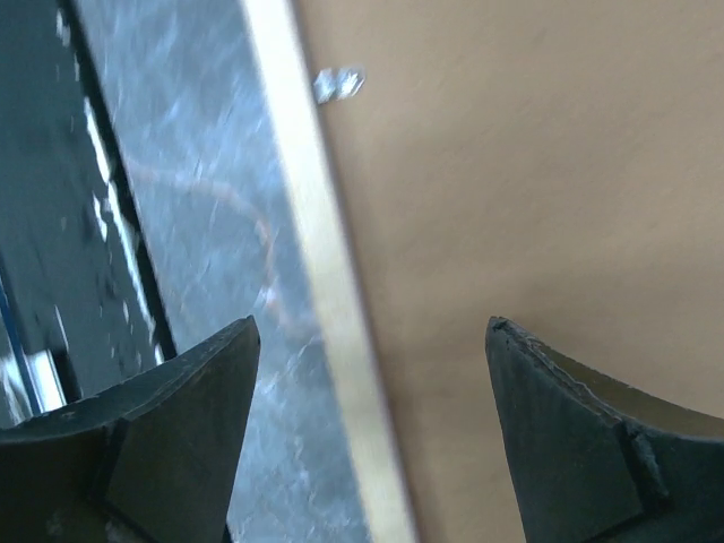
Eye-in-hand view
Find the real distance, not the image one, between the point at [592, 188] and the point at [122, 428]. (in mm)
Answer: 153
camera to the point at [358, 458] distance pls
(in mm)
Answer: 182
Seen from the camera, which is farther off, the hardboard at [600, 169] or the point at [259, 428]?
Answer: point at [259, 428]
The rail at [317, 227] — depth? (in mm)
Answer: 169
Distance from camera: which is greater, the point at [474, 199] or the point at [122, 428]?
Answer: point at [474, 199]
